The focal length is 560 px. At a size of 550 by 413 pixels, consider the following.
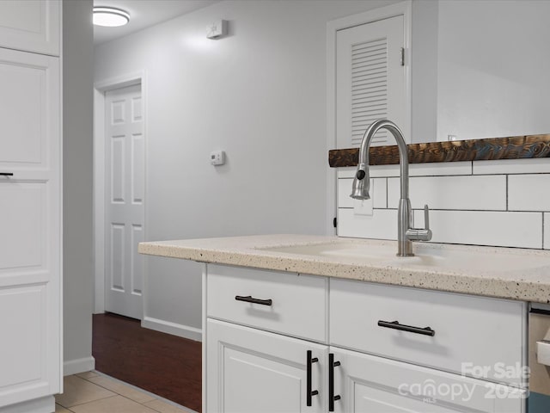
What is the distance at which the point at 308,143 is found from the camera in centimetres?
357

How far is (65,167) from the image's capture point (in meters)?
3.29

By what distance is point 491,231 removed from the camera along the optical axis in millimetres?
1481

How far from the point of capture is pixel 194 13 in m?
4.40

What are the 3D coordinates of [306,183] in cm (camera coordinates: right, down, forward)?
(20, -15, 358)

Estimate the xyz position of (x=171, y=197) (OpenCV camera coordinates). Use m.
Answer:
(-0.86, -0.08, 4.64)

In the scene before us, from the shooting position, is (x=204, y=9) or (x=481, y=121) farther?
(x=204, y=9)

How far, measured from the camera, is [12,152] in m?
2.50

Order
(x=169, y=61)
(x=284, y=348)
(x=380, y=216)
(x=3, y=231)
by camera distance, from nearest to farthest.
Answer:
(x=284, y=348) < (x=380, y=216) < (x=3, y=231) < (x=169, y=61)

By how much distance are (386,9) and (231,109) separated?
1.43m

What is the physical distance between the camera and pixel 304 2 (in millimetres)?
3572

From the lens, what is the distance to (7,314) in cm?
247

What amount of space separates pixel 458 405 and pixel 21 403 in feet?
7.30

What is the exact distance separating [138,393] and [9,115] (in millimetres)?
1590

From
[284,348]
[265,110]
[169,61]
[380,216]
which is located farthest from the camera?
[169,61]

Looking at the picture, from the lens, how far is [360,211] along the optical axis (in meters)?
1.77

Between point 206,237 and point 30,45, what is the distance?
6.69 feet

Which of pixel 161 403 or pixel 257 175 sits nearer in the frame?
pixel 161 403

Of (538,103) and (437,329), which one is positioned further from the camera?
(538,103)

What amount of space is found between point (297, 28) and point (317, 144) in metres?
0.78

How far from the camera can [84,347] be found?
3.36 metres

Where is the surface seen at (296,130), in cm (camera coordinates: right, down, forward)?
(14, -50, 365)

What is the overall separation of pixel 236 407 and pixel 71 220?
7.35ft
